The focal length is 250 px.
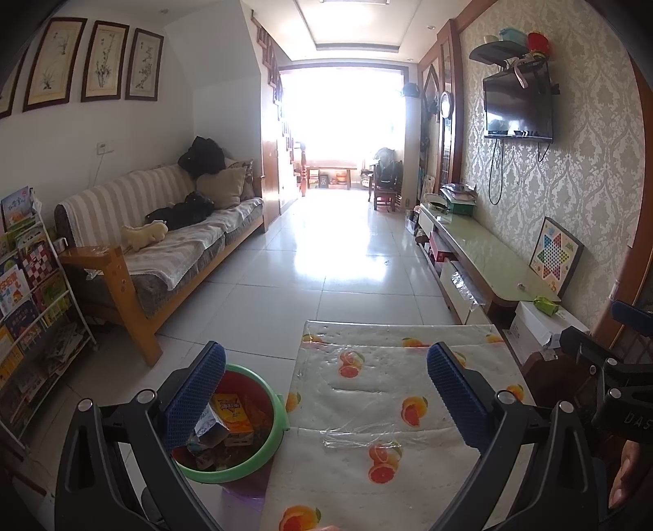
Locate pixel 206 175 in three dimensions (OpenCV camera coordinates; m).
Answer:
(-1.088, -0.904, 1.959)

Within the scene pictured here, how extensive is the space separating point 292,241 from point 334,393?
6.490 ft

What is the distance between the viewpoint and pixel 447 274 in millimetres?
1392

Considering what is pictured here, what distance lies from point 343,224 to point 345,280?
1260mm

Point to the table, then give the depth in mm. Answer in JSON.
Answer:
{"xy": [392, 409], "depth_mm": 407}

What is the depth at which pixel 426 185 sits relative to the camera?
2.943 meters

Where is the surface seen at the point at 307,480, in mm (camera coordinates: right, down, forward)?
(-30, 312, 288)

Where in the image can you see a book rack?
(29, 294)

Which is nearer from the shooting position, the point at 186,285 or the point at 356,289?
the point at 186,285

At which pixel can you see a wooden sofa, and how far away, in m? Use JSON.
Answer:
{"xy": [163, 245], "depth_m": 1.253}

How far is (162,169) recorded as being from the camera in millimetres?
1586

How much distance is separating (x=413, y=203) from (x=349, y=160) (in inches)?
74.55

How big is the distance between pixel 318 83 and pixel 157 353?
4.311m

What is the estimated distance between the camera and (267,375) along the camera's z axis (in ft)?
3.255

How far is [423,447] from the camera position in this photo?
328mm

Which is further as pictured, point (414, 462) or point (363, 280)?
point (363, 280)

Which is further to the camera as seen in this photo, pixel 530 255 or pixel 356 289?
pixel 356 289

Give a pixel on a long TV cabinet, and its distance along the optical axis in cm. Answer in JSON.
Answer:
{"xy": [482, 253], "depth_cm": 114.9}

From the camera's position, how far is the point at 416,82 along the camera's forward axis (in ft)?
9.264

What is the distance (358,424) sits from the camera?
0.383 meters

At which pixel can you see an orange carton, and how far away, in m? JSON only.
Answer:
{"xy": [235, 413], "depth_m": 0.412}

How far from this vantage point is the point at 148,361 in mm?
922
